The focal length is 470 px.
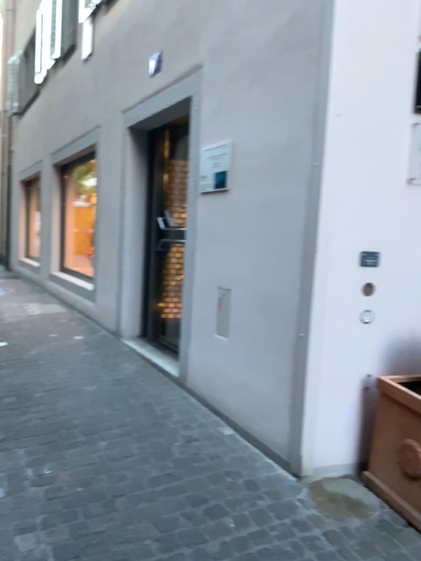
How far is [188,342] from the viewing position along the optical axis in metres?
3.40

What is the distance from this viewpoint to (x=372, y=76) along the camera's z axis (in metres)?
2.23

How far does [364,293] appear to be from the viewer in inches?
92.2

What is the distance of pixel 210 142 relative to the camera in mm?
3182

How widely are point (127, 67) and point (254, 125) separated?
98.4 inches

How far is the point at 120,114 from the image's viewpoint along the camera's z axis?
187 inches

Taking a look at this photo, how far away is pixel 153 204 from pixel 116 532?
3.19 m

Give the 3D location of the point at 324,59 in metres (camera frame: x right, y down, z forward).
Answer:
(0.54, -1.01, 2.21)

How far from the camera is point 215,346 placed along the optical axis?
3.12 meters

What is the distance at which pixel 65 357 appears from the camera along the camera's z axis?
405 centimetres

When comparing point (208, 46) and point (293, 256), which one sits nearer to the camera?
point (293, 256)

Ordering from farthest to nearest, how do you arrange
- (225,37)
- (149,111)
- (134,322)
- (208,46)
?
(134,322), (149,111), (208,46), (225,37)

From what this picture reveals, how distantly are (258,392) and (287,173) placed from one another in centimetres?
122

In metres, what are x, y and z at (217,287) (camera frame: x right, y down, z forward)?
(0.05, 0.08, 3.12)

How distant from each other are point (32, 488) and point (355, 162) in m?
2.14

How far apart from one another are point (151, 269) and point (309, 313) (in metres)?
2.67

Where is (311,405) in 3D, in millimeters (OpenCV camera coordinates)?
(498, 642, 2305)

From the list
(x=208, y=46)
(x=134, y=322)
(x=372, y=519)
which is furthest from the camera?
(x=134, y=322)

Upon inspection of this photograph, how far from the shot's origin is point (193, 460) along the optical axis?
2.47 meters

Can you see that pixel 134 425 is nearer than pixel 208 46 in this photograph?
Yes

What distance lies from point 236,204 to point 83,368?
1901 millimetres

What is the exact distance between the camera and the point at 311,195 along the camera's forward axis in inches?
90.5

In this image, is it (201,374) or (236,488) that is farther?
(201,374)
